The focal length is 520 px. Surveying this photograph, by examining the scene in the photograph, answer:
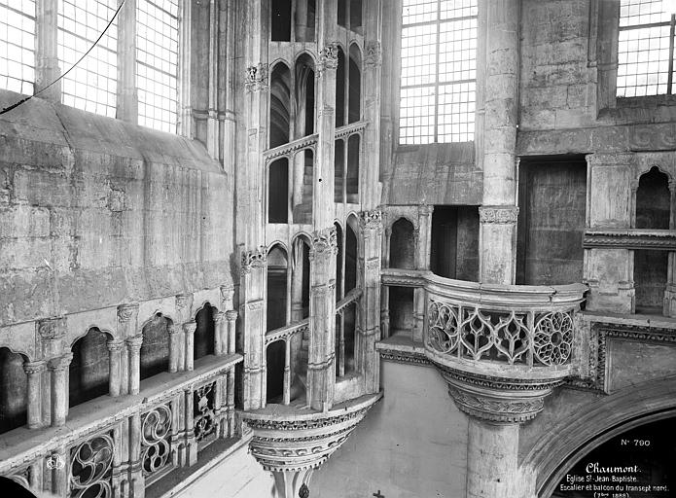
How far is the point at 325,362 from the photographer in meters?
8.44

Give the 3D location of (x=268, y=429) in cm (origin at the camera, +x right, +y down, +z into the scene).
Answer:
(-107, 278, 809)

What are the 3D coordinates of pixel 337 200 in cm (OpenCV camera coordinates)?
(-2, -88, 962)

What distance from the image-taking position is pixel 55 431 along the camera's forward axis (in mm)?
5168

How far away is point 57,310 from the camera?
527 cm

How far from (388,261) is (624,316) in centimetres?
423

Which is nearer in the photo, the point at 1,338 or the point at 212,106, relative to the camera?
the point at 1,338

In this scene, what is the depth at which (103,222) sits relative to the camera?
19.3ft

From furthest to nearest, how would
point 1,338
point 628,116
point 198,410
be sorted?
point 628,116 > point 198,410 > point 1,338

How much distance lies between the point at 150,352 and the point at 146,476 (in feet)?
5.04

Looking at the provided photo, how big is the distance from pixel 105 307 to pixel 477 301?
538cm

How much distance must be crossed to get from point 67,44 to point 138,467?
493 centimetres

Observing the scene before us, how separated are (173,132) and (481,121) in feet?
18.0

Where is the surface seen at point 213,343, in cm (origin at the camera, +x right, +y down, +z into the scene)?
(-190, 144, 799)

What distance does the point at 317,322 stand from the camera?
27.4 ft

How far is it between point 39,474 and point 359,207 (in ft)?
21.0

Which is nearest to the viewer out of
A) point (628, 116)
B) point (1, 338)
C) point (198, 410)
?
point (1, 338)

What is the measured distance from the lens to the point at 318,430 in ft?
27.6

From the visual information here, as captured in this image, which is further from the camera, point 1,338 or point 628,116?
point 628,116

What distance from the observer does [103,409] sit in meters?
5.70

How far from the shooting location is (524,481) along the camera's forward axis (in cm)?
925

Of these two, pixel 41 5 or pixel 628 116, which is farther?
pixel 628 116

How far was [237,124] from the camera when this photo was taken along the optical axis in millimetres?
8102
